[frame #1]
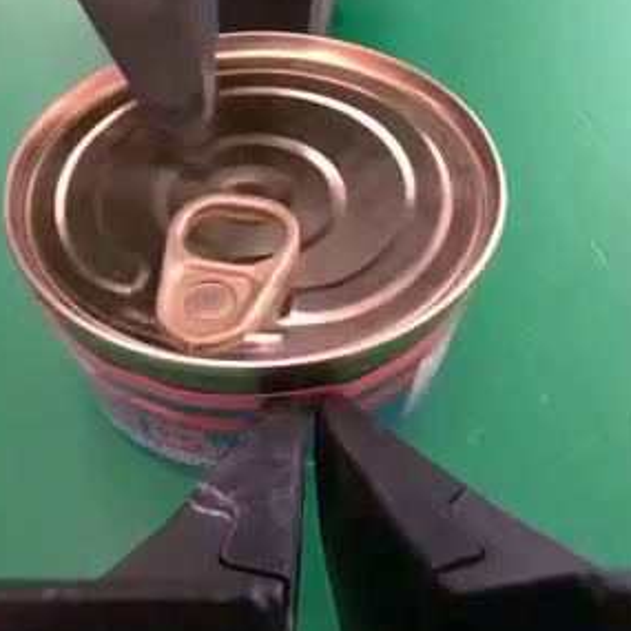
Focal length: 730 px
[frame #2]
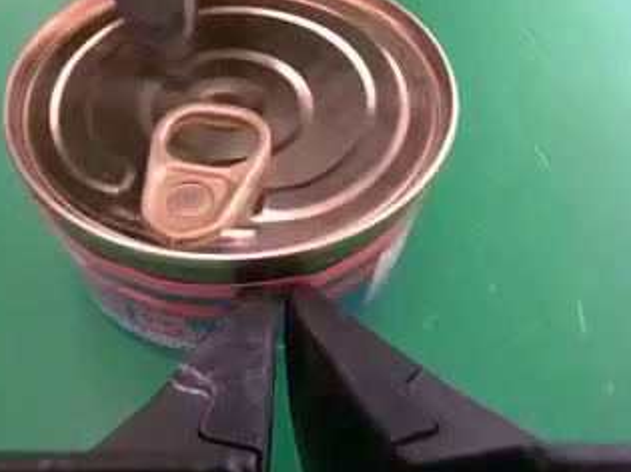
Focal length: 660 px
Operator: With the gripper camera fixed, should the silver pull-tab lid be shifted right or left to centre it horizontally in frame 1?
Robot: right
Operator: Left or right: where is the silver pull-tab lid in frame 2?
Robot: left
